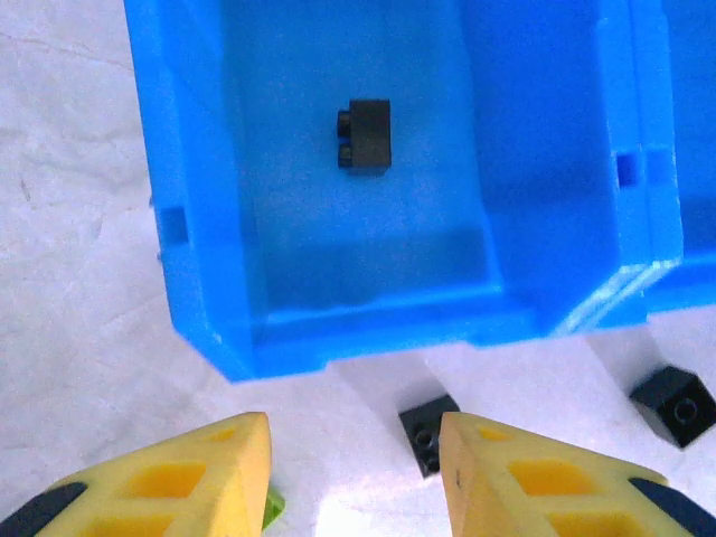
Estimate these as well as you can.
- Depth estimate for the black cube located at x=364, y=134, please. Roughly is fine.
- 21 centimetres
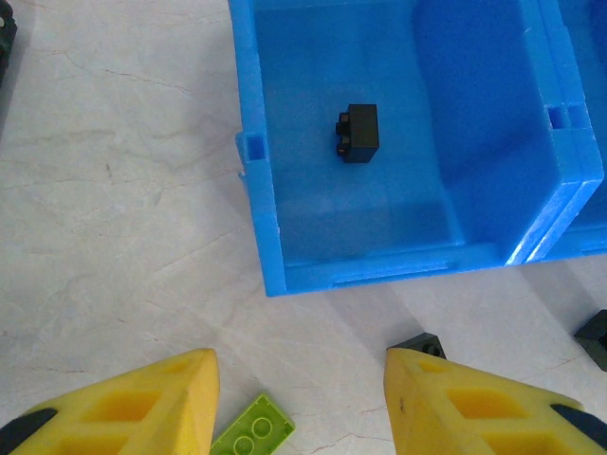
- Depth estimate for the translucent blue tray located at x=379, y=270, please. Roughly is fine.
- 21 centimetres
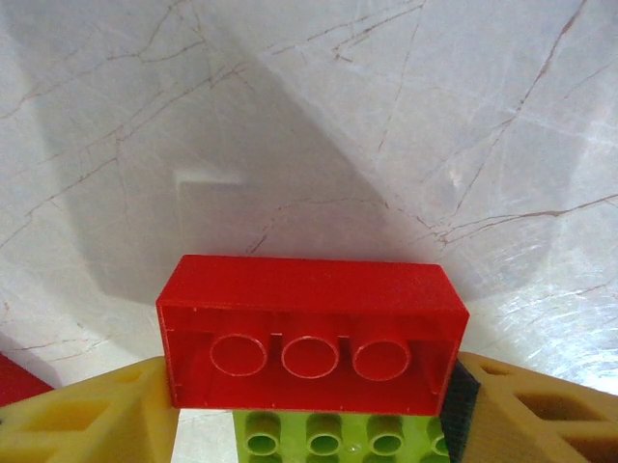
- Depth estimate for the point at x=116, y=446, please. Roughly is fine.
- 6 centimetres
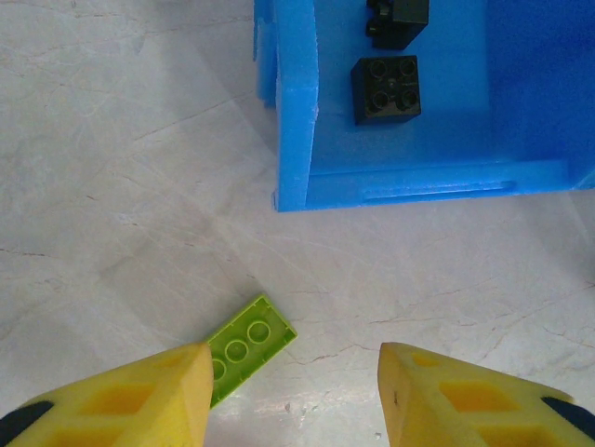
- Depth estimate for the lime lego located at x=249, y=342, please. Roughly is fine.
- 20 centimetres
